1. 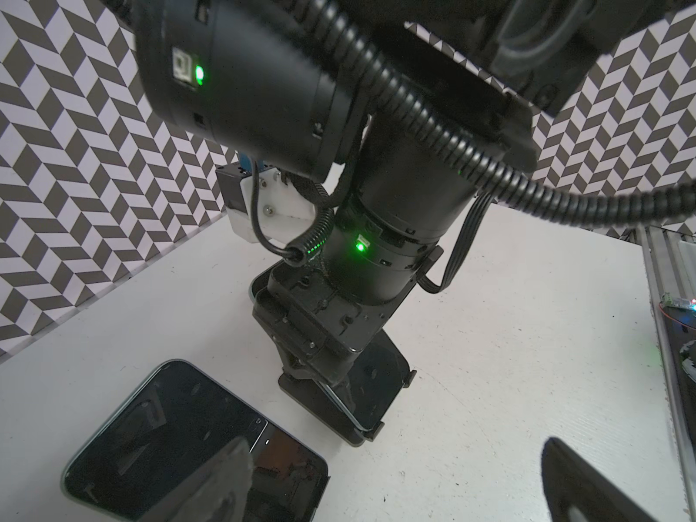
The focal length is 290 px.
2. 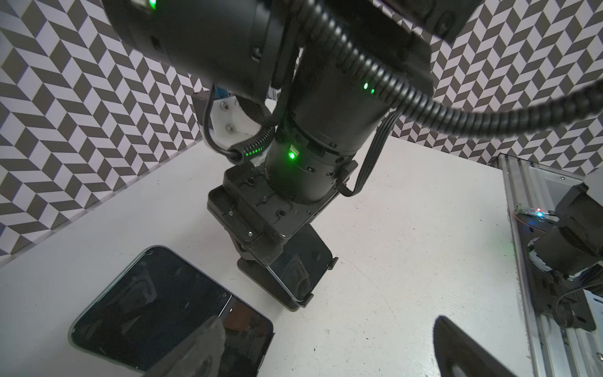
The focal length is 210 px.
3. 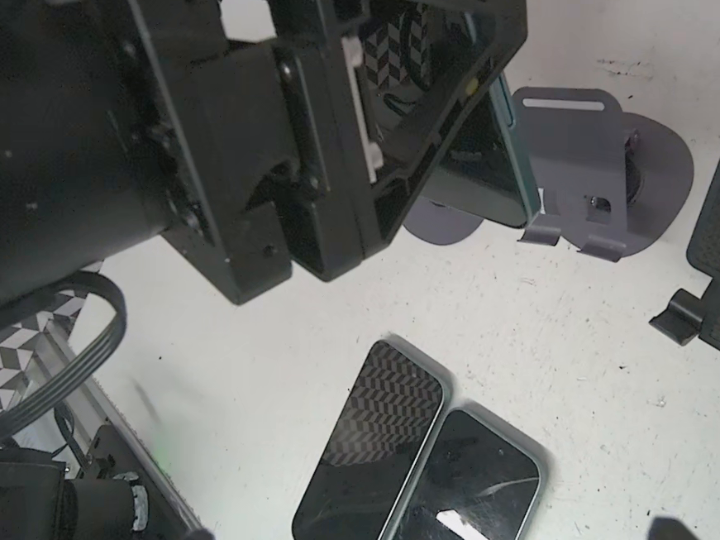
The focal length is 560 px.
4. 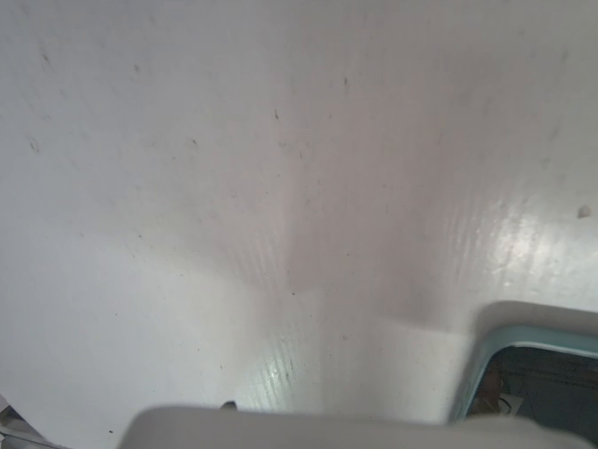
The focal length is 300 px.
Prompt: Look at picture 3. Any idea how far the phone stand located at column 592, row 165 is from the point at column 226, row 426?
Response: Measured in 3D, the distance from the phone stand located at column 592, row 165 to the point at column 226, row 426 is 0.353 metres.

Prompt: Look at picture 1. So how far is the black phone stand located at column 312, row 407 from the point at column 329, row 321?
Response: As the crow flies, the black phone stand located at column 312, row 407 to the point at column 329, row 321 is 0.183 metres.

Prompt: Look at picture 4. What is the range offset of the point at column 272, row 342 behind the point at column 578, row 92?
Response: The front-to-back separation from the point at column 578, row 92 back to the point at column 272, row 342 is 0.075 metres.

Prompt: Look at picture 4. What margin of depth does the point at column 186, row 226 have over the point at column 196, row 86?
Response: Relative to the camera, the point at column 186, row 226 is deeper than the point at column 196, row 86 by 0.026 metres.

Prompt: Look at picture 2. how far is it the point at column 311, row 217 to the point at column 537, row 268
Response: The real-world distance between the point at column 311, row 217 and the point at column 537, row 268 is approximately 0.394 metres.

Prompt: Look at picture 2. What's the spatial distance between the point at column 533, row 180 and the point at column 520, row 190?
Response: Taking depth into account, the point at column 533, row 180 and the point at column 520, row 190 are 0.063 metres apart.

